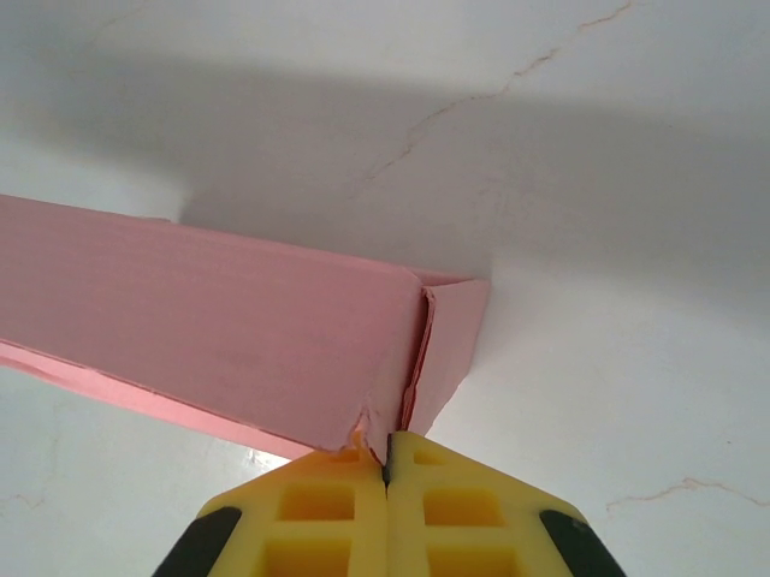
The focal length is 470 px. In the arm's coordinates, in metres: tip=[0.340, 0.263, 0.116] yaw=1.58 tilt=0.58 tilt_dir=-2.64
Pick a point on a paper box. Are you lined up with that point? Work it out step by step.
Paper box: pixel (273, 348)
Going straight down, the gripper lands at: (461, 381)
Error right in the picture ~ -0.015 m
Error up in the picture ~ 0.022 m
Picture right, in the arm's axes = (cos(yaw), sin(yaw)) = (cos(1.58), sin(1.58)) = (-0.009, 1.000)
Picture up, in the arm's axes = (-sin(yaw), cos(yaw)) = (-1.000, -0.009)
Move = error right * picture right + error up * picture up = -0.015 * (-0.009, 1.000) + 0.022 * (-1.000, -0.009) = (-0.022, -0.015) m
Target = tip + move = (0.340, 0.263) + (-0.022, -0.015) = (0.318, 0.248) m
Distance to move = sqrt((-0.022)**2 + (-0.015)**2) = 0.027 m
Lined up (within 0.02 m)? 0.027 >= 0.02, so no
